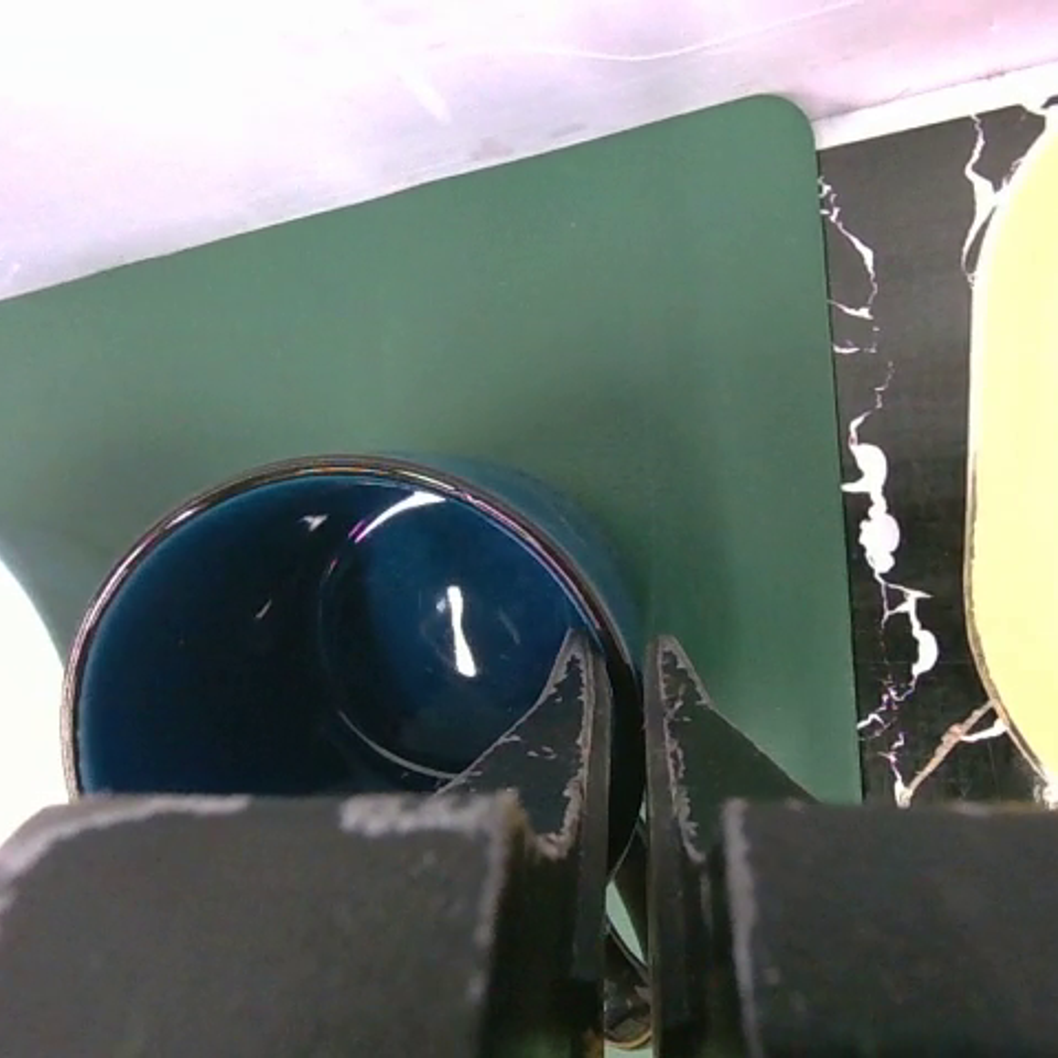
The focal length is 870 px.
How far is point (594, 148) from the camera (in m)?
0.22
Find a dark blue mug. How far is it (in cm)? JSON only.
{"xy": [333, 627], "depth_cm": 18.6}
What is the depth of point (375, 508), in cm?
18.2
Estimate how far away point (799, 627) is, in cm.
19.6
